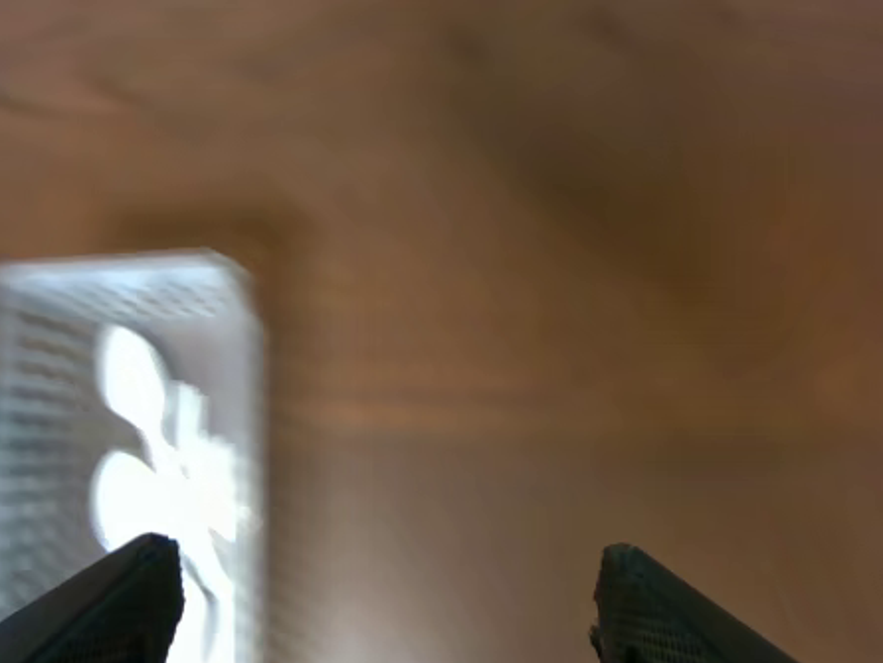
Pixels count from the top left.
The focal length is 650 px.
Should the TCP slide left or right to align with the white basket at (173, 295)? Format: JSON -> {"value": "left"}
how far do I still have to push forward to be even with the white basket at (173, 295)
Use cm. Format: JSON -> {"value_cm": 26.1}
